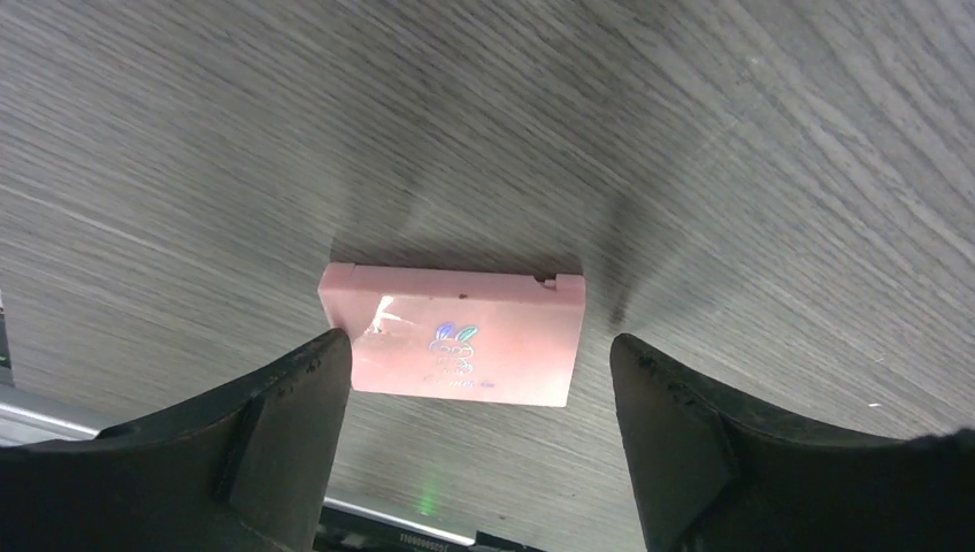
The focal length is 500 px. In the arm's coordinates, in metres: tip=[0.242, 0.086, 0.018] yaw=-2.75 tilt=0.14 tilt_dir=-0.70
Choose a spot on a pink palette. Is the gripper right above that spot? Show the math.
Pink palette: at (465, 336)
Going straight down, the gripper lands at: (479, 338)
Error right in the image ≈ -0.003 m
Error up in the image ≈ 0.005 m
Image right, in the arm's axes = (cos(yaw), sin(yaw)) = (cos(-2.75), sin(-2.75)) = (-0.924, -0.382)
Image up, in the arm's axes = (-sin(yaw), cos(yaw)) = (0.382, -0.924)
Move = error right × image right + error up × image up = -0.003 × (-0.924, -0.382) + 0.005 × (0.382, -0.924) = (0.005, -0.003) m
New position = tip + move = (0.242, 0.086) + (0.005, -0.003) = (0.247, 0.083) m
Distance to move = √(0.005² + (-0.003)²) = 0.006 m
Lined up (within 0.02 m)? 0.006 < 0.02, so yes
